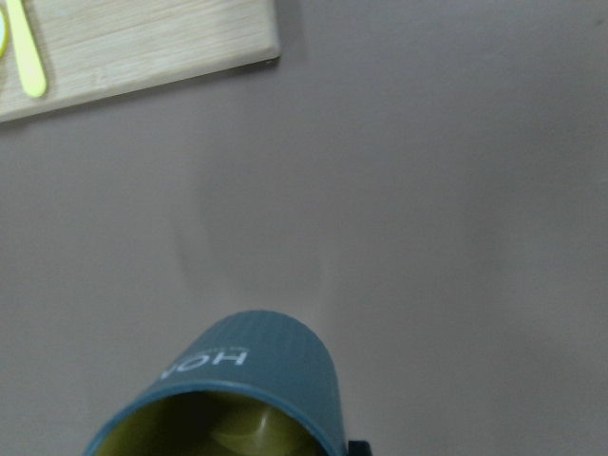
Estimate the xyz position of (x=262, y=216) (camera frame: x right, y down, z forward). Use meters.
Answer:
(-0.032, -0.008, 0.328)

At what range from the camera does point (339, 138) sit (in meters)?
0.31

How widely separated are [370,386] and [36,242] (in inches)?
12.43

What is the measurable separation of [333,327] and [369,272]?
4.8cm

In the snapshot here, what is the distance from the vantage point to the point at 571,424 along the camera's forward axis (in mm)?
275

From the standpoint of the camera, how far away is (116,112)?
36.0 cm

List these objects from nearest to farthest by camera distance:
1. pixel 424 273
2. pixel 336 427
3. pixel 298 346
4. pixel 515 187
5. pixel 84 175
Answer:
pixel 336 427 → pixel 298 346 → pixel 515 187 → pixel 424 273 → pixel 84 175

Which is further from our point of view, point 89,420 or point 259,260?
point 89,420

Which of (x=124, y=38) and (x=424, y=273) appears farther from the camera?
(x=124, y=38)

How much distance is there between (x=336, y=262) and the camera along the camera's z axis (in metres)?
0.31

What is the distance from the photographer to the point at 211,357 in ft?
0.46

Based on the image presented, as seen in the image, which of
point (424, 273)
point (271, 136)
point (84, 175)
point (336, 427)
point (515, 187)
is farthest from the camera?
point (84, 175)

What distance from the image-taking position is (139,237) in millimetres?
361

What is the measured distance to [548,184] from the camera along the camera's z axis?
0.886 ft

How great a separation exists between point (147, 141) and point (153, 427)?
251 millimetres

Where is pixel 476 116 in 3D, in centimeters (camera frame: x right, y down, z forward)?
(10.9, -7.0, 28.0)

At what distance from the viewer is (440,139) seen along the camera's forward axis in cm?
28.7

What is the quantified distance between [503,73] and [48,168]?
1.209ft

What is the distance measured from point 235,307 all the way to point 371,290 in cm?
10.8

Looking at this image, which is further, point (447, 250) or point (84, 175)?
point (84, 175)

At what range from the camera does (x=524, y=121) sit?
0.27 m

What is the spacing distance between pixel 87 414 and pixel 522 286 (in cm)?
37.2

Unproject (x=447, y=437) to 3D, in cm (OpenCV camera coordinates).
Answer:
(9.7, 14.3, 29.8)
